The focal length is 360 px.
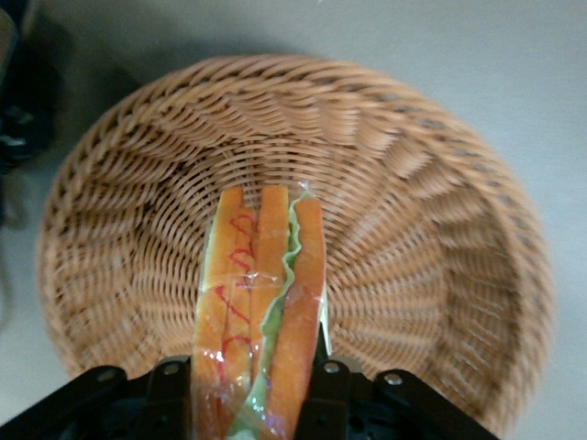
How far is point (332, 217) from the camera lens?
222mm

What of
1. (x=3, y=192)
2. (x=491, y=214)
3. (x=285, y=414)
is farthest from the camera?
(x=3, y=192)

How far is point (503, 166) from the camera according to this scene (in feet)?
0.528

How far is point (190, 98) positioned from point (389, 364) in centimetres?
21.1

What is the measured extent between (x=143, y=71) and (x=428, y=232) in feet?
0.660

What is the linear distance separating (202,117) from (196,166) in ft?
0.137

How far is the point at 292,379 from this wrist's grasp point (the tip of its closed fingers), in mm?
54

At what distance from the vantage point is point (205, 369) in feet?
0.386

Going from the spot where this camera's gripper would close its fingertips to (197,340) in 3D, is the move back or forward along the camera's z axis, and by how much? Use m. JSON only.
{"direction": "back", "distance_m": 0.041}

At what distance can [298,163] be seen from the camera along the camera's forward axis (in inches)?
8.46

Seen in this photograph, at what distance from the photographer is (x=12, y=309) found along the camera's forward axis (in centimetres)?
29.0

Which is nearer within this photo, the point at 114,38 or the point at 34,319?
the point at 114,38

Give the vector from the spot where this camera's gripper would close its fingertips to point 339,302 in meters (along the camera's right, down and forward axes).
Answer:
(0.042, 0.000, 0.076)

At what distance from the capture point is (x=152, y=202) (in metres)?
0.233

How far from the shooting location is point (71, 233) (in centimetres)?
20.9

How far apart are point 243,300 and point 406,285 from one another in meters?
0.136

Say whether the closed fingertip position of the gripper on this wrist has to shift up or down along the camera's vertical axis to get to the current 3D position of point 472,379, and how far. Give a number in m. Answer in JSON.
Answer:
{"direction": "down", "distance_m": 0.042}

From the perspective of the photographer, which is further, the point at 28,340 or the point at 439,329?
the point at 28,340

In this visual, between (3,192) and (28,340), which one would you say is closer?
(3,192)

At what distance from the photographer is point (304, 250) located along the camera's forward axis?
14.7cm

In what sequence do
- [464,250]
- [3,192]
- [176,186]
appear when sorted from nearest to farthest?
1. [464,250]
2. [176,186]
3. [3,192]

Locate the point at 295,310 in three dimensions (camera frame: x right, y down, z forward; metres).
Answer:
(0.000, 0.031, 0.127)

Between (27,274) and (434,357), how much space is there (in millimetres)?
311

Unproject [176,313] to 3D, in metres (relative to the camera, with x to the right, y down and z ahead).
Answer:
(-0.087, 0.065, 0.258)

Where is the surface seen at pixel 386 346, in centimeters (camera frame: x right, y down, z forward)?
(6.3, 8.4, 24.5)

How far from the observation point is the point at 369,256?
0.227m

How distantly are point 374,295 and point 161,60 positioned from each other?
0.199m
